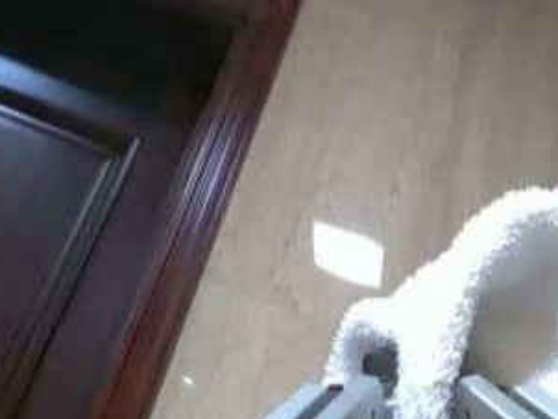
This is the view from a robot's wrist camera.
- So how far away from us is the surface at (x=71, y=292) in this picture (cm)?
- 83.7 cm
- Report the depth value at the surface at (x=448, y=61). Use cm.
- 82.0 cm
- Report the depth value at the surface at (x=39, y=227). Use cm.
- 87.7 cm
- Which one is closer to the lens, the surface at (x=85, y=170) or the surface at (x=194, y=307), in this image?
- The surface at (x=194, y=307)
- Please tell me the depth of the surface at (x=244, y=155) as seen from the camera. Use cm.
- 77.9 cm
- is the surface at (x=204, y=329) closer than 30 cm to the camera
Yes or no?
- No
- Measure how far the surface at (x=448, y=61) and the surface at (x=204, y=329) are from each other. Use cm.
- 42.7 cm
